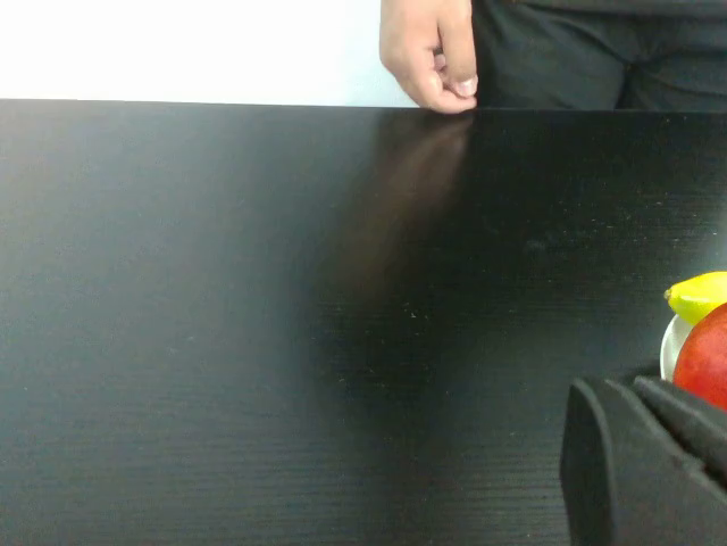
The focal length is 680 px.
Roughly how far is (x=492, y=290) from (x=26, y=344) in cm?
27.1

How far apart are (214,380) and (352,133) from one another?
0.872 feet

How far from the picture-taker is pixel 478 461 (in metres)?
0.318

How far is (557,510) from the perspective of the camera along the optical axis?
0.975 feet

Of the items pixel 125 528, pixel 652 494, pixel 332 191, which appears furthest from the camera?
pixel 332 191

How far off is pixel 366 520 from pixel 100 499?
0.403 feet

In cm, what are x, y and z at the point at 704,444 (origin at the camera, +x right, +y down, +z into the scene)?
(4.4, 2.1, 8.8)

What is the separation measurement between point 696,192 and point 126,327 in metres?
0.374

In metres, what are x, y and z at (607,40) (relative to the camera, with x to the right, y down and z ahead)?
(0.215, -0.210, 0.599)

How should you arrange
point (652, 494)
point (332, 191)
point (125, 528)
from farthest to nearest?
point (332, 191) → point (125, 528) → point (652, 494)

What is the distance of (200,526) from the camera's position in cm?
30.4

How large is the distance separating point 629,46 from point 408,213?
11.36 inches

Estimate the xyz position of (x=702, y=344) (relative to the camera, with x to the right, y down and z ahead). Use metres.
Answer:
(0.136, 0.025, 0.274)

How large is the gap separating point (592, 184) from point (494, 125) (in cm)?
10.6

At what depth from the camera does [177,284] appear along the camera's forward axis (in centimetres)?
42.7

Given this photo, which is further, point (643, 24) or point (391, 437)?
point (643, 24)

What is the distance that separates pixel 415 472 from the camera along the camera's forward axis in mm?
316

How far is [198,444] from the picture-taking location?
1.103 ft

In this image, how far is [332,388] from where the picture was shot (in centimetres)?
35.7

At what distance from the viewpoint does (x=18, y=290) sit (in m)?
0.433

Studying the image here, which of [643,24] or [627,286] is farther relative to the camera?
[643,24]

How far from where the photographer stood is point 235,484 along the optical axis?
318 mm

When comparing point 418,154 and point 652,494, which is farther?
point 418,154
